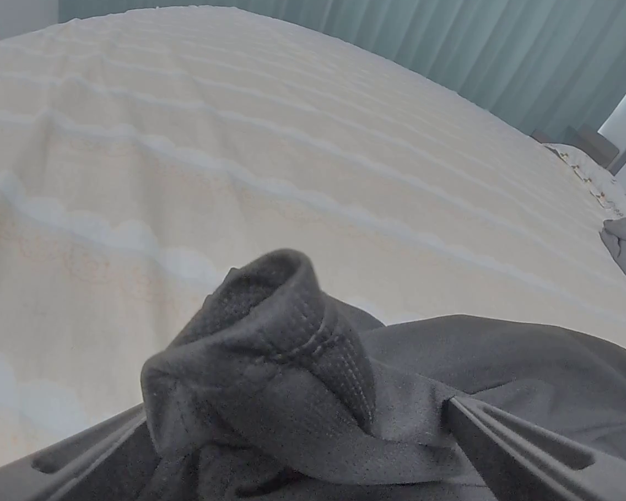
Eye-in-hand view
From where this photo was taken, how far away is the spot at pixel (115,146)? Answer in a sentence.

It's 0.153m away.

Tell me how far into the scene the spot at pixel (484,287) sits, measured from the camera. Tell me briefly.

Looks like 0.180m.

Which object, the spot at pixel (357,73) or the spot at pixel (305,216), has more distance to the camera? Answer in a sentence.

The spot at pixel (357,73) is the more distant one.

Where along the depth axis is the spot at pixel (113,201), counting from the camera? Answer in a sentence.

It's about 0.127m away.

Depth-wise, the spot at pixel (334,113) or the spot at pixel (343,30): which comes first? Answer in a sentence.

The spot at pixel (334,113) is closer.

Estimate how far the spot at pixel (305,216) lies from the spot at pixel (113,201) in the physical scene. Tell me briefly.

approx 0.105m

